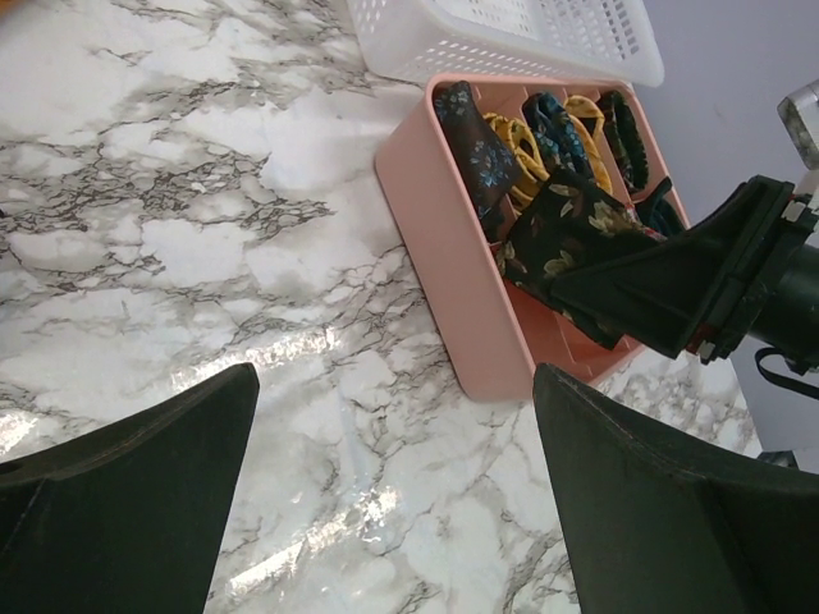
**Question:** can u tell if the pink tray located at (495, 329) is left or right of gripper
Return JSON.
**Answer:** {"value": "right"}

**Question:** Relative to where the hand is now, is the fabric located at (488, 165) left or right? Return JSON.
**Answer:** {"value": "right"}

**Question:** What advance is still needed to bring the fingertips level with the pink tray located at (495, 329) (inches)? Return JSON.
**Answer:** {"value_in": 4.8}

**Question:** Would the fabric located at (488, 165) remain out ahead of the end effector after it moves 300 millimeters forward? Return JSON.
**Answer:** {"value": false}

